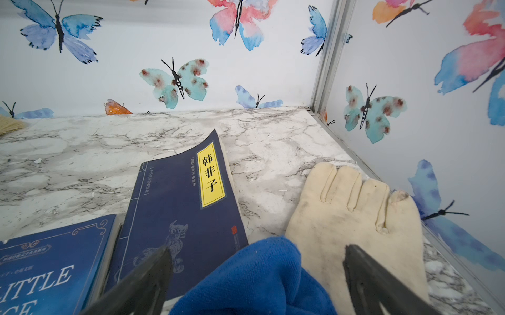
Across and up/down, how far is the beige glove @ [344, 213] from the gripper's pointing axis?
4.2 inches right, 2.5 inches down
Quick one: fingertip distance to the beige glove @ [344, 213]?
roughly 6.3 inches
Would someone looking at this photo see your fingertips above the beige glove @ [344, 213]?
no
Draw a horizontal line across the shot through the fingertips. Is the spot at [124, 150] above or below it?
above
